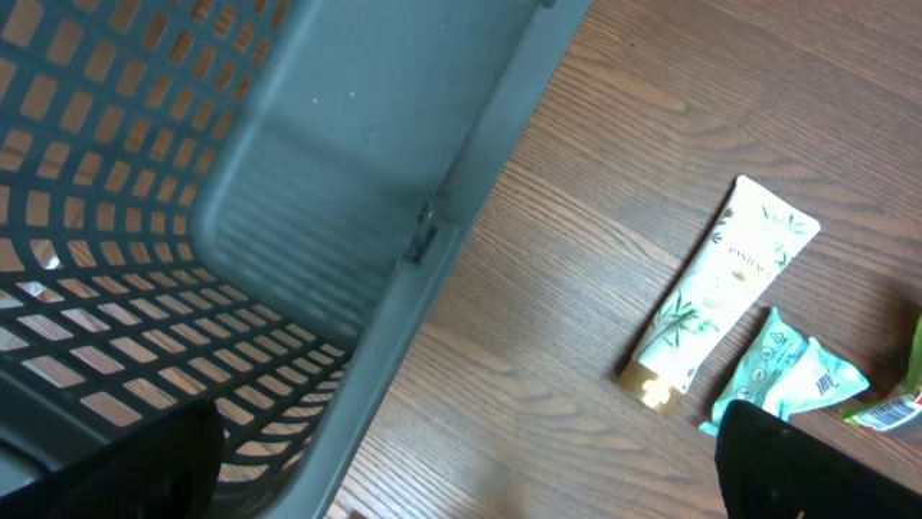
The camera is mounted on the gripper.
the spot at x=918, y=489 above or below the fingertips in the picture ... below
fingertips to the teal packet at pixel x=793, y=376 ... 381mm
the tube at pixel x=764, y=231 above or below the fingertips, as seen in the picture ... above
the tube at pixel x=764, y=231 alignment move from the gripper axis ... right by 253mm, then down by 77mm
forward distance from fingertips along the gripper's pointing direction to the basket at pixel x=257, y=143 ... 397mm
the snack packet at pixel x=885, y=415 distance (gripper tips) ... 442mm
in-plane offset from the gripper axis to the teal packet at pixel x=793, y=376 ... right by 261mm, then down by 171mm
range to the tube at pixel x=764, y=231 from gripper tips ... 394mm
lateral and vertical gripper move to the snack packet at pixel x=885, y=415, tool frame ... right by 335mm, then down by 200mm
